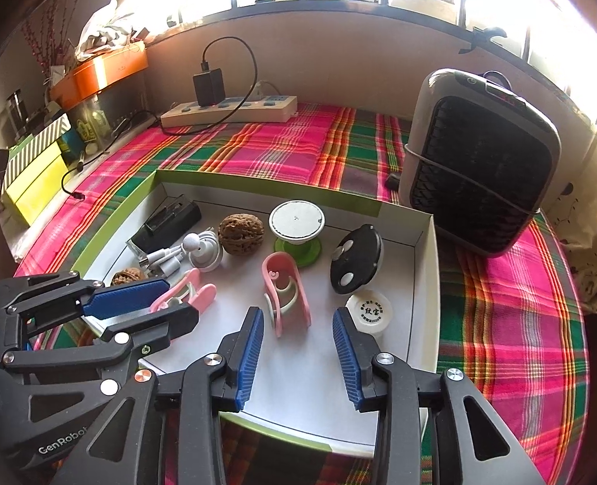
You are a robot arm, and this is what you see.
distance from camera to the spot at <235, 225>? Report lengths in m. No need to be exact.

Around 0.15 metres.

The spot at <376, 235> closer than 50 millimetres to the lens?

No

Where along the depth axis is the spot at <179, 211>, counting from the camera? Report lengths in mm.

Close to 171 millimetres.

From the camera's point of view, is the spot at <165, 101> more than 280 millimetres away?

Yes

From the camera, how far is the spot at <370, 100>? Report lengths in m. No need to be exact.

0.36 metres or so.

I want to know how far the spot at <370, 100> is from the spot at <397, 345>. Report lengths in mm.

The distance is about 406 millimetres.

